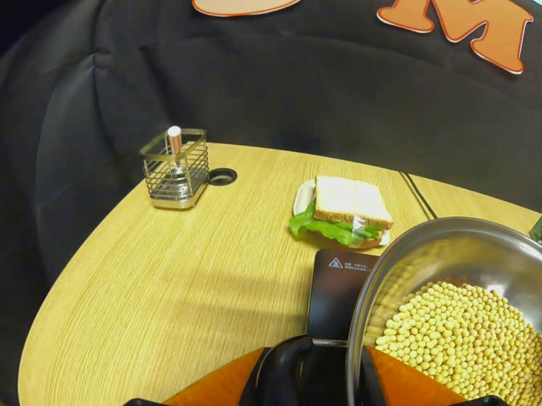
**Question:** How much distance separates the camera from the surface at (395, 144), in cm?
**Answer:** I'd estimate 48.9 cm.

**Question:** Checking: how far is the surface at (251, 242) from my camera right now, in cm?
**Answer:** It's roughly 32.3 cm from the lens.

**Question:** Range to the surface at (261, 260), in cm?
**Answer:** 29.8 cm.

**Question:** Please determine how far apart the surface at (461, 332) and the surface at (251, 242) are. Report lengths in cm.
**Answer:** About 26.1 cm apart.

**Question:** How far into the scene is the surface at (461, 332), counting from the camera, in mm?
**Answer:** About 135 mm from the camera.

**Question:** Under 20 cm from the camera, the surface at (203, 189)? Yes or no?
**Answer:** no

